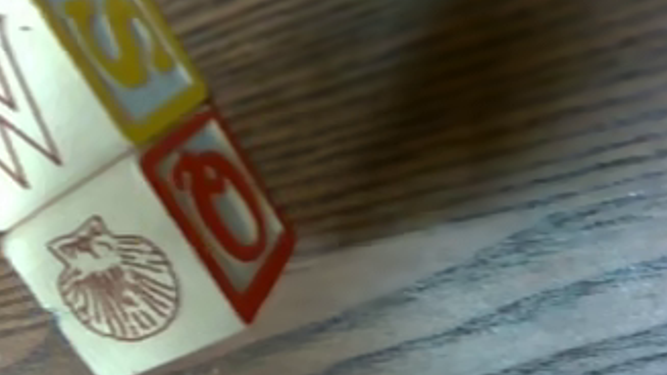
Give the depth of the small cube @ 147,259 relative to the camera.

98 mm

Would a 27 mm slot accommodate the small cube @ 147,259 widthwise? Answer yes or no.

No

